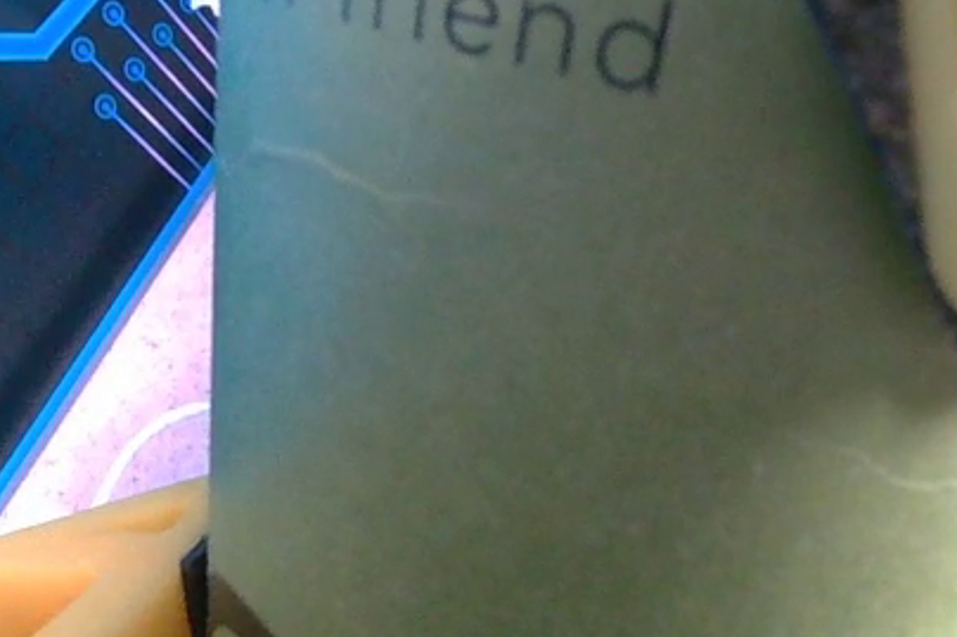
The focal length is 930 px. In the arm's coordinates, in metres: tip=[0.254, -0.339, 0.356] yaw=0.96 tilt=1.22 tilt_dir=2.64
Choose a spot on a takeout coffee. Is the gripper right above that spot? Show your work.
Takeout coffee: at (628, 399)
Going straight down, the gripper lands at: (616, 522)
Offset right in the picture ≈ 0.014 m
Offset up in the picture ≈ -0.013 m, after correcting for the viewing angle (in raw pixels, the point is above the landing spot)
Picture right, in the arm's axes = (cos(yaw), sin(yaw)) = (cos(0.96), sin(0.96)) = (0.574, 0.819)
Picture up, in the arm's axes = (-sin(yaw), cos(yaw)) = (-0.819, 0.574)
Move = offset right × picture right + offset up × picture up = 0.014 × (0.574, 0.819) + (-0.013) × (-0.819, 0.574) = (0.019, 0.004) m
Goal = tip + move = (0.254, -0.339) + (0.019, 0.004) = (0.273, -0.335) m
Length of the move = √(0.019² + 0.004²) = 0.019 m
Lined up (within 0.02 m)? 0.019 < 0.02, so yes
